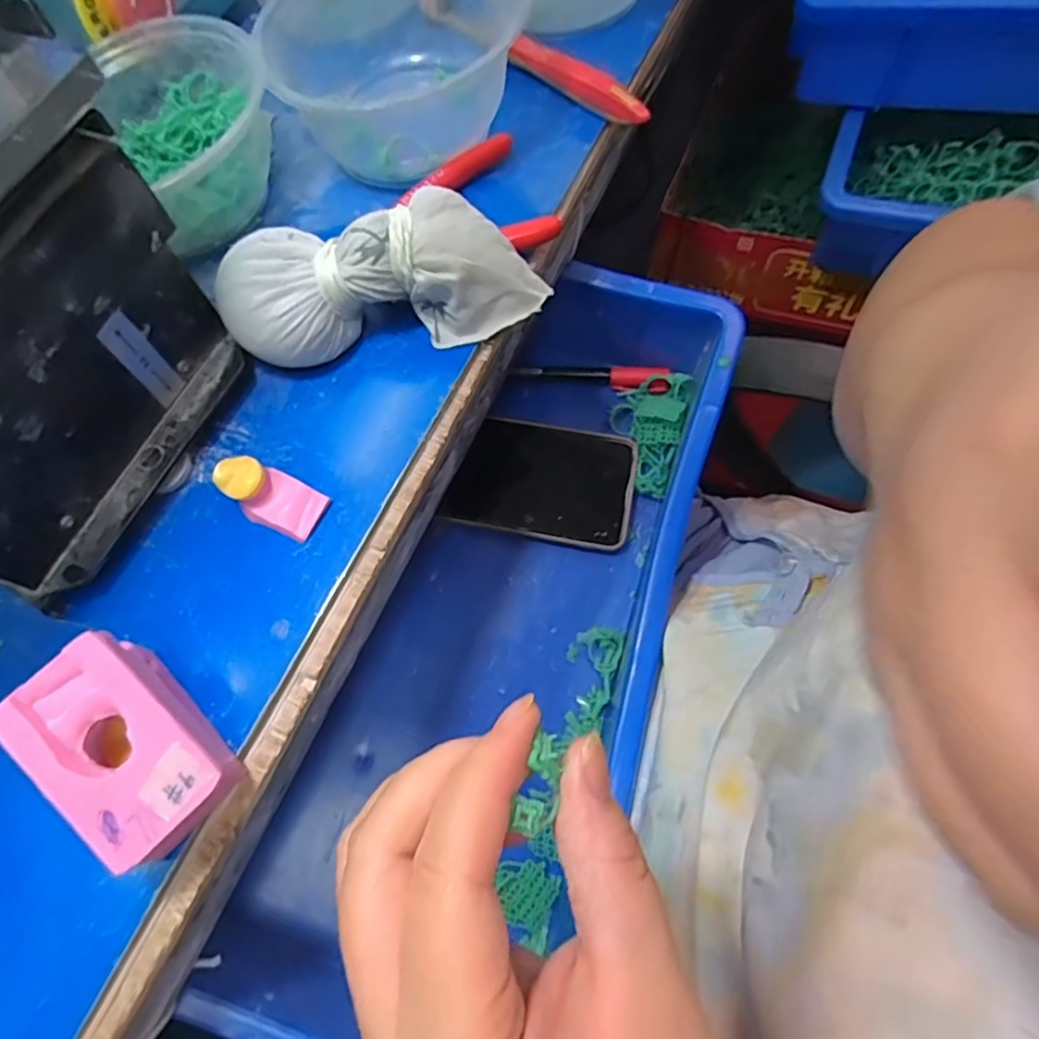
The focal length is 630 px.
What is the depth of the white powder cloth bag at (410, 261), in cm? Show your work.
Endpoints: (224, 322), (514, 248)
True size ~ 13.7 cm
Size in pixels = sqrt((514 - 224)**2 + (322 - 248)**2) = 299 px
Distance from the camera = focal length * true size / size in pixels = 630 * 13.7 / 299 = 28.9 cm
